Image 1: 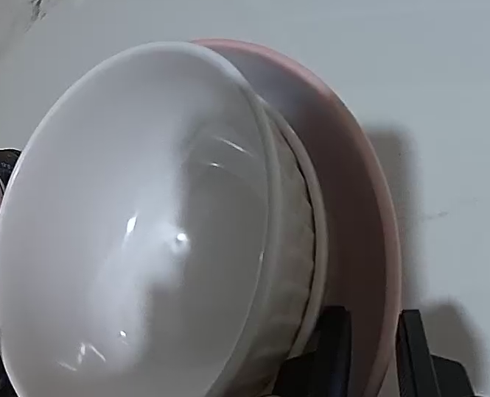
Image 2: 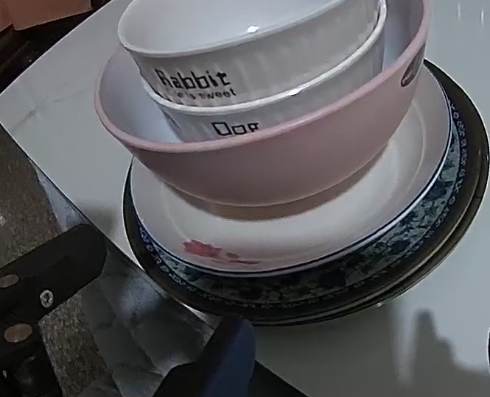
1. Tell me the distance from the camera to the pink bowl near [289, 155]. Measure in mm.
147
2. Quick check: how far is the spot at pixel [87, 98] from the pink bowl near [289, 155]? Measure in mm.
329
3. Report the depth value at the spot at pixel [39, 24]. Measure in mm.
1940
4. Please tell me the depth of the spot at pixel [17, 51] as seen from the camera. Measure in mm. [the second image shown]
1955
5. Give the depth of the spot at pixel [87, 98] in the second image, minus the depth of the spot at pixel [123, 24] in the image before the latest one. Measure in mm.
108
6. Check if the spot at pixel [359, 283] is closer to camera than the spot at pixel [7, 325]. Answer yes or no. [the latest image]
No
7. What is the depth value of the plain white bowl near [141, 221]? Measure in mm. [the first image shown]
167
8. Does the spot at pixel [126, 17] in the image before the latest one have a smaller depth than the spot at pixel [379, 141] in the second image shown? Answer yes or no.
No
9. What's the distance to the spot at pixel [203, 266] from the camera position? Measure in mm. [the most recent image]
190
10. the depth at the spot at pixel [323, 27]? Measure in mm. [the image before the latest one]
224
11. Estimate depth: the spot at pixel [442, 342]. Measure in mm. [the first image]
157
